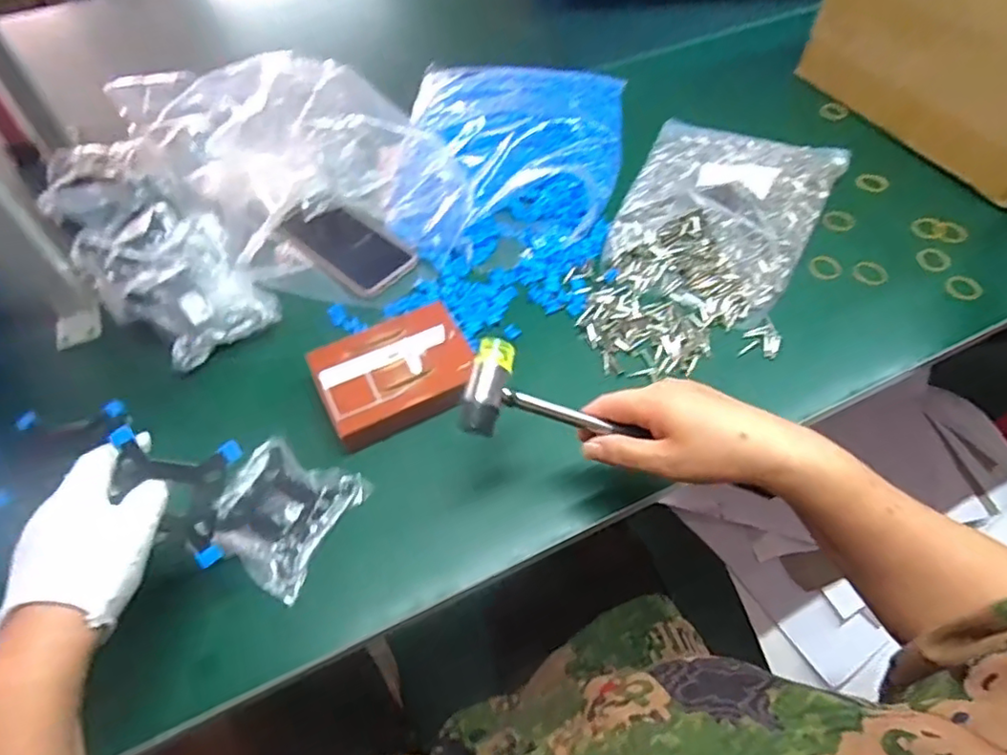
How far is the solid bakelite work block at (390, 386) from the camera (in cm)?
55.6
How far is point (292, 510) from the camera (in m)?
0.48
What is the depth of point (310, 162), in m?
0.61
